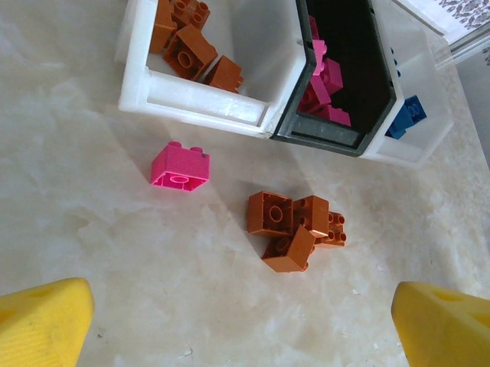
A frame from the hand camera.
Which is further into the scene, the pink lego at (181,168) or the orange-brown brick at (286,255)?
The orange-brown brick
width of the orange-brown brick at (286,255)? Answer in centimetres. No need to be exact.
About 4 cm
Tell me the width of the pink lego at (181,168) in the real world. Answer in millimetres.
About 41 mm
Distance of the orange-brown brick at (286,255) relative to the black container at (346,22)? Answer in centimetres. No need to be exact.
About 27 cm
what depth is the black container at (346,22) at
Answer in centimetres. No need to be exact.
About 33 cm
